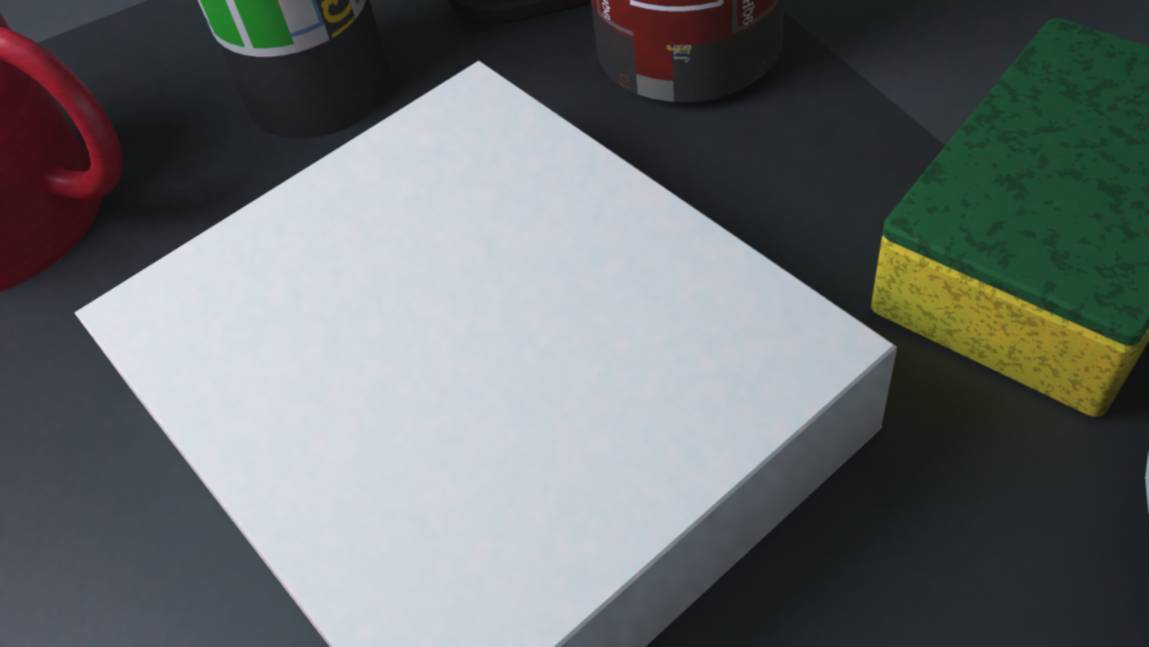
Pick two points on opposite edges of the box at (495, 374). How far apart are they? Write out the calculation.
Actual size ≈ 15.5 cm
Opposite edges: (261, 556), (703, 214)
Size in the image = sqrt((703 - 261)^2 + (556 - 214)^2) = 559 px
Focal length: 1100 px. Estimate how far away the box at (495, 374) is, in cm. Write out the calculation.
Distance = focal length * actual size / size in the image = 1100 * 15.5 / 559 = 30.5 cm
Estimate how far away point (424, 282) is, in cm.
32.0
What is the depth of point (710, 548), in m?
0.278
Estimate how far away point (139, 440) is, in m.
0.347
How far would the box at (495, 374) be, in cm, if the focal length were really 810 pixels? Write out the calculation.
Distance = focal length * actual size / size in the image = 810 * 15.5 / 559 = 22.5 cm
